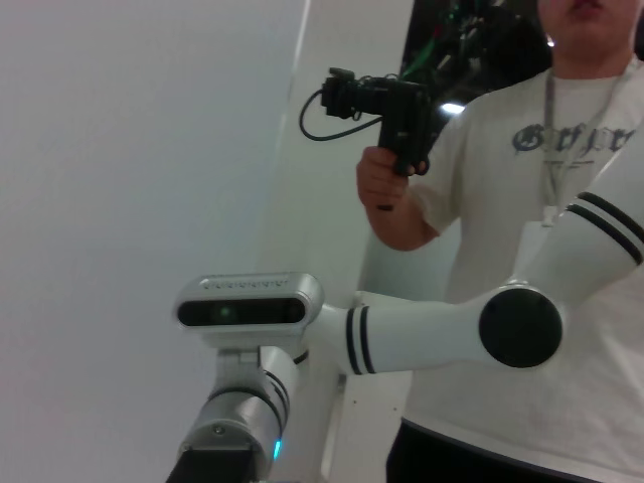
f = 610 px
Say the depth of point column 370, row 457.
176.2 centimeters
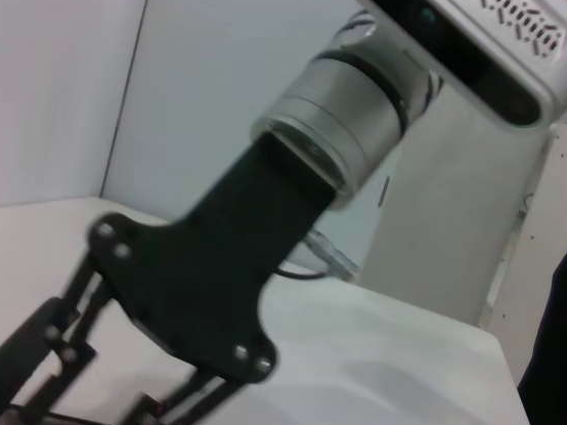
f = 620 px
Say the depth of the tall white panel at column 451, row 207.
175.9 centimeters
